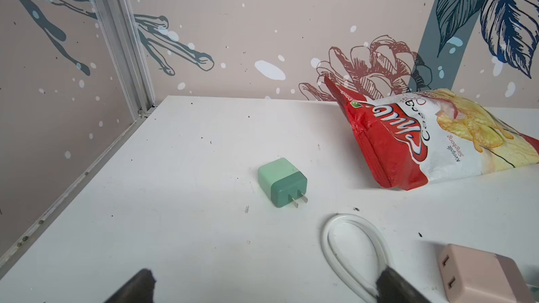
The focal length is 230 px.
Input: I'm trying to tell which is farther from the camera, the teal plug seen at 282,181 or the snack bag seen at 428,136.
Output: snack bag
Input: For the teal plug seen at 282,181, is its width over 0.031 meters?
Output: yes
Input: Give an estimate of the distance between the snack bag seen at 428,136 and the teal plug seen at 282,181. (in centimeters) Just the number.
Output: 20.6
